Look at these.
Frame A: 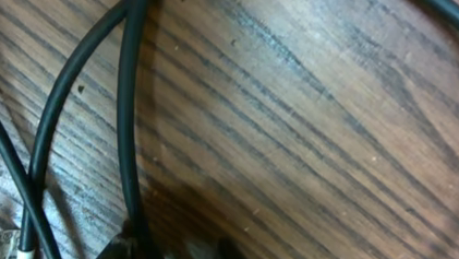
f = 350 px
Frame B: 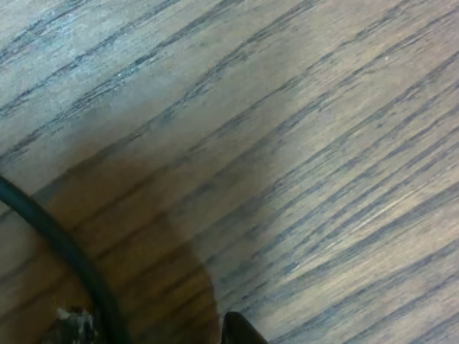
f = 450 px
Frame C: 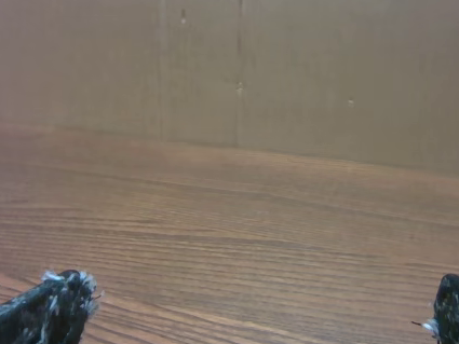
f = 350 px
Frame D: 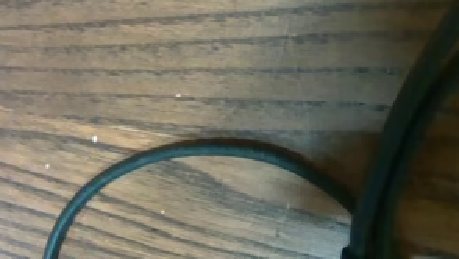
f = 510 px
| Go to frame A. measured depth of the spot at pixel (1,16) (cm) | 8 |
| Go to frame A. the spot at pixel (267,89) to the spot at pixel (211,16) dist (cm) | 2 |
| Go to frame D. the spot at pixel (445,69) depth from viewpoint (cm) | 9 |
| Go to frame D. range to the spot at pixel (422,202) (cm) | 10 |
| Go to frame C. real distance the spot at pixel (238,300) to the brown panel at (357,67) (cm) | 41 |
